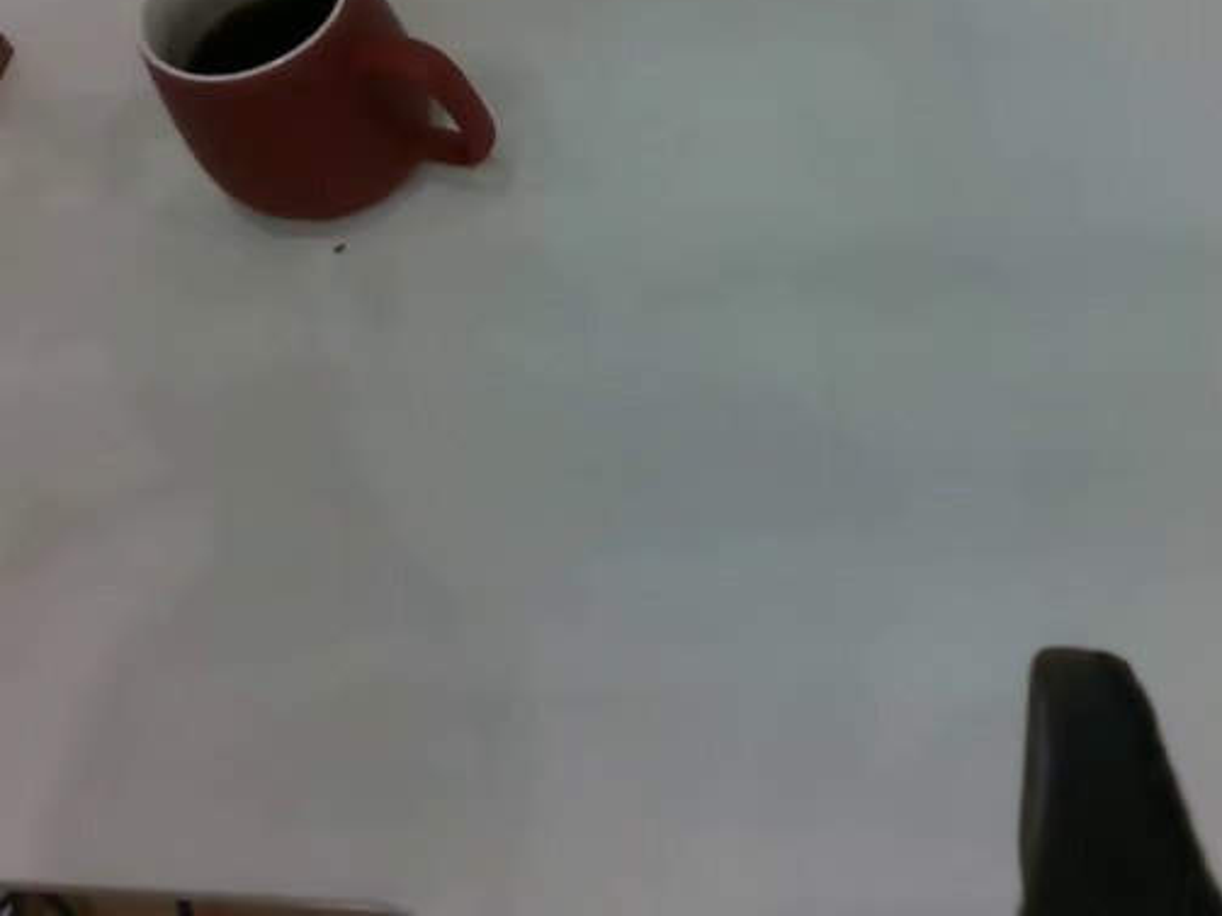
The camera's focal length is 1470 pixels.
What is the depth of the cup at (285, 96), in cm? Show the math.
Physical size ≈ 9.6 cm
Edge pixels: (205, 171), (387, 3)
Size in pixels = √((387 - 205)² + (171 - 3)²) = 248 px
Depth = focal length · physical size / size in pixels = 1470 · 9.6 / 248 = 56.9 cm
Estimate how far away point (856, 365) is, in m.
0.540
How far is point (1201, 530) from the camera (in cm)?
49.8
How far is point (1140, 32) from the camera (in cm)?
60.7
